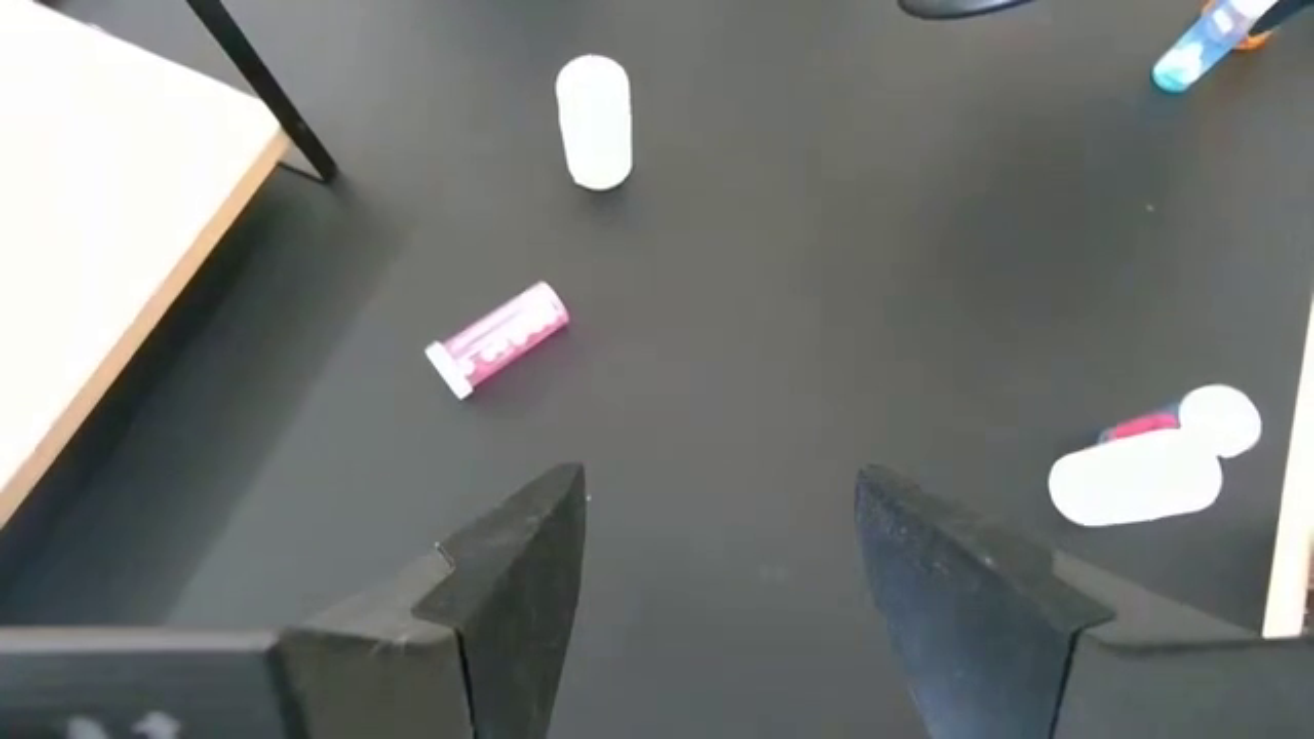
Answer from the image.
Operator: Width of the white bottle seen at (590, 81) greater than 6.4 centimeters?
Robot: no
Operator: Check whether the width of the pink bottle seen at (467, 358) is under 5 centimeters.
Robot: yes
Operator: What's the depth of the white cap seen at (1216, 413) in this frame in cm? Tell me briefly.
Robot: Its depth is about 25.5 centimeters.
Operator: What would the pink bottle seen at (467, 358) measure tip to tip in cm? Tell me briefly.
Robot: 6.1 centimeters.
